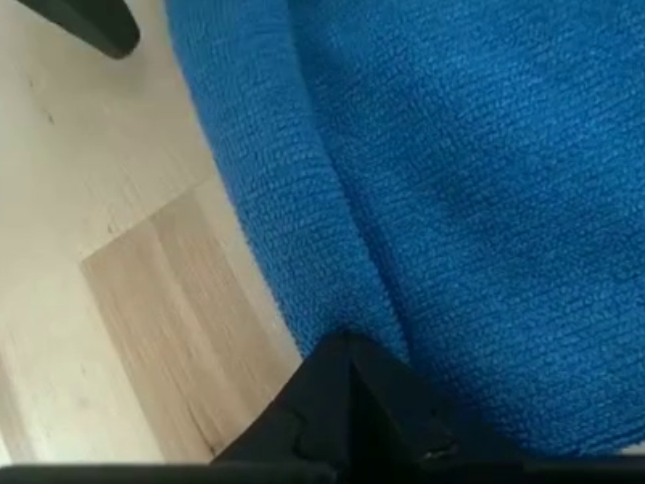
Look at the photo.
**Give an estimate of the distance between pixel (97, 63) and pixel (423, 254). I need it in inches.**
~3.9 in

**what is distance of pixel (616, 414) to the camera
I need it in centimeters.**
~9.4 cm

